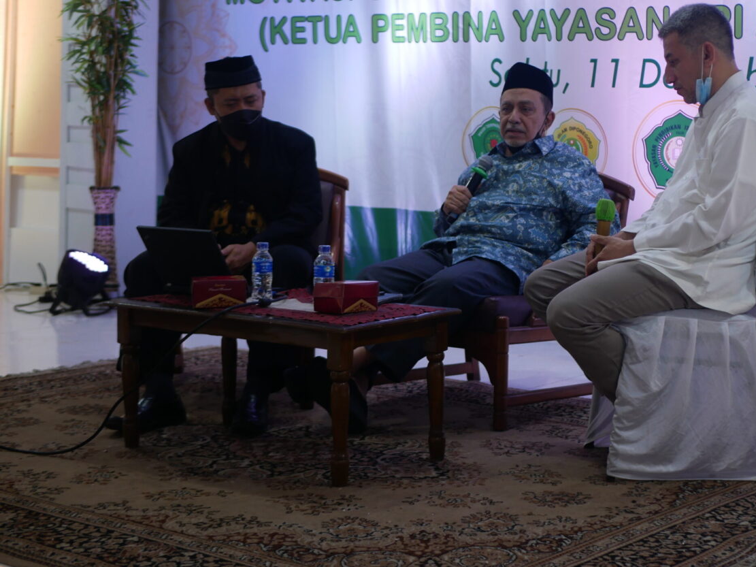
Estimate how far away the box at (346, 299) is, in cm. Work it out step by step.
Endpoints: (313, 299), (378, 295)
Actual size ≈ 19.2 cm
Apparent size = √((378 - 313)² + (299 - 295)²) = 65 px
Focal length ≈ 1500 px
Distance = focal length · actual size / apparent size = 1500 · 19.2 / 65 = 443.1 cm
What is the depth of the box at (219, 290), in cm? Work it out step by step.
Endpoints: (190, 293), (247, 290)
Actual size ≈ 17.1 cm
Apparent size = √((247 - 190)² + (293 - 290)²) = 57 px
Distance = focal length · actual size / apparent size = 1500 · 17.1 / 57 = 450.0 cm
